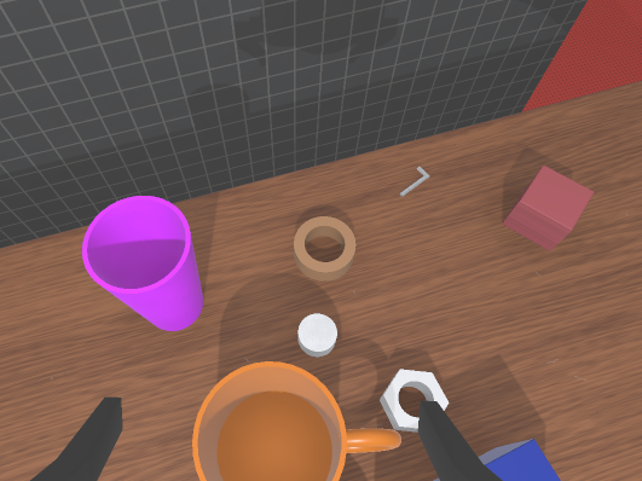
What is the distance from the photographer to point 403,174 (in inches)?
18.64

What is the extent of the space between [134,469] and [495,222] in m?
0.339

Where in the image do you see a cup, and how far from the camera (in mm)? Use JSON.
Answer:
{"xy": [144, 258], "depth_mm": 378}

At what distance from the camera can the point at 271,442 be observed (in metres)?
0.368

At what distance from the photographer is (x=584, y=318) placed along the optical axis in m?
0.423

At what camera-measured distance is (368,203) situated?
18.08 inches

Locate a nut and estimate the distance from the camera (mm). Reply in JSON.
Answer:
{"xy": [416, 382], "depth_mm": 379}

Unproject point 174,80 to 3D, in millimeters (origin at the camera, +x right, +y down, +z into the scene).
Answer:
(-201, -220, 711)

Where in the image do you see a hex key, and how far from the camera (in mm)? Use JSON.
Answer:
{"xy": [416, 183], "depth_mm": 466}

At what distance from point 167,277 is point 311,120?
25.01 inches

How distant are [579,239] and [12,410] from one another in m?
0.462

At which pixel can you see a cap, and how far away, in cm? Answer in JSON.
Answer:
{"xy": [317, 335], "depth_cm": 39.0}

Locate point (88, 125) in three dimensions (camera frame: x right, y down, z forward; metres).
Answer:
(-0.331, -0.165, 0.729)

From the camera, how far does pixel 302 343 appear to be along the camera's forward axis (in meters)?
0.387

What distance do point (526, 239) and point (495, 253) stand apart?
30 mm

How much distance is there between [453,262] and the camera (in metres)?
0.439

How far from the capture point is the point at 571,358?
409mm

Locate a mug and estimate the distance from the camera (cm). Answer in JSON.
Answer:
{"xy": [275, 444], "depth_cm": 36.8}

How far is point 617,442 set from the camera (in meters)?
0.385
